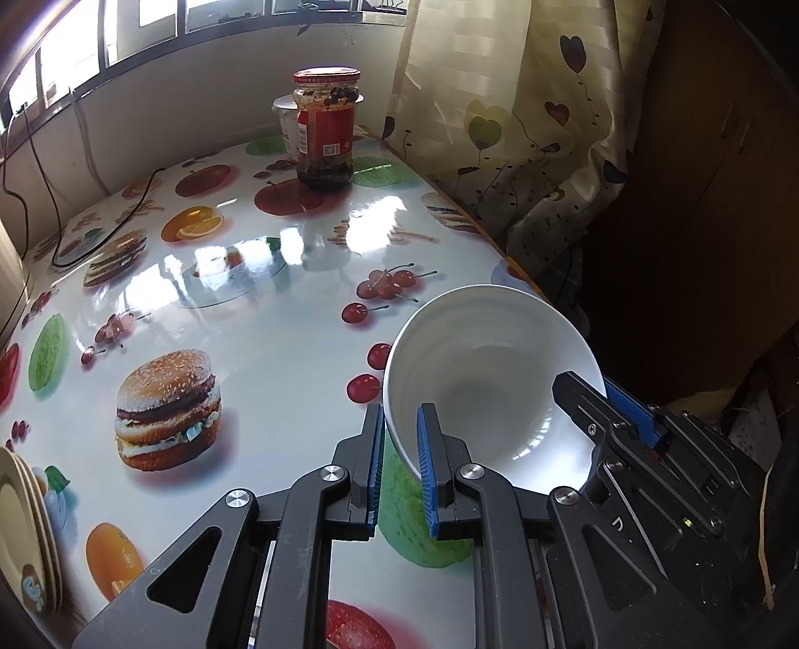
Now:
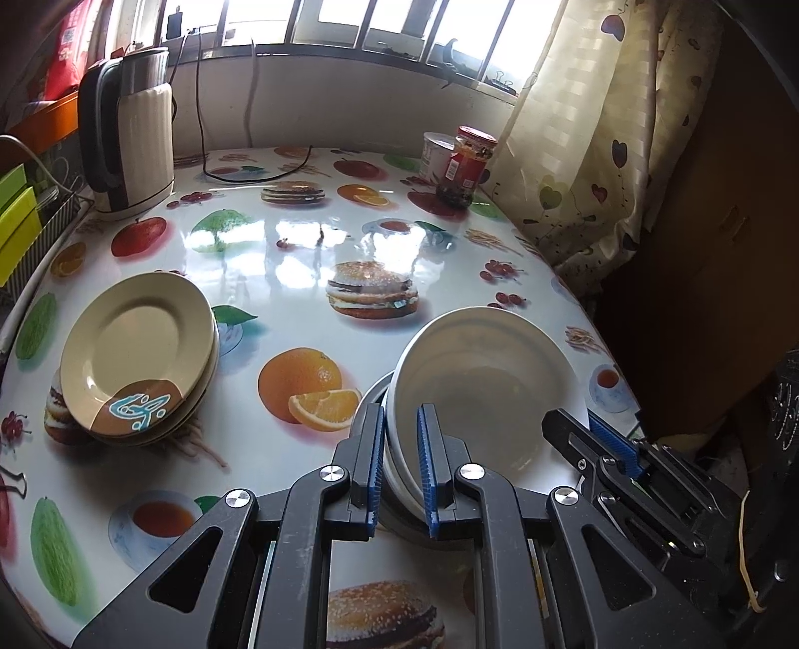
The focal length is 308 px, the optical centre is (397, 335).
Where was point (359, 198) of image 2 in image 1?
[183, 232]
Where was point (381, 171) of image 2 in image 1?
[233, 170]
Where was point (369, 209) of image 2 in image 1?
[189, 247]
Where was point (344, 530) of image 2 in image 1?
on the gripper
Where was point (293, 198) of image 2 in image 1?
[111, 268]
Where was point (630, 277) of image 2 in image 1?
[618, 211]
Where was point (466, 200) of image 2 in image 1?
[338, 174]
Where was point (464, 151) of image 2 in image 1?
[307, 105]
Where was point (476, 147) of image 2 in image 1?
[320, 92]
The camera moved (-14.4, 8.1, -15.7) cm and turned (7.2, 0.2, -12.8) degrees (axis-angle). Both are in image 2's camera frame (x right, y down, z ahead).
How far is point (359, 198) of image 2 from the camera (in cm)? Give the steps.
Same point in image 1: (183, 232)
Lens distortion: too large to triangulate
Depth by eye ≈ 42.5 cm
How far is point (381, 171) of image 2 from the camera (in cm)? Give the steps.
Same point in image 1: (233, 170)
Lens distortion: too large to triangulate
Depth by eye ≈ 51.6 cm
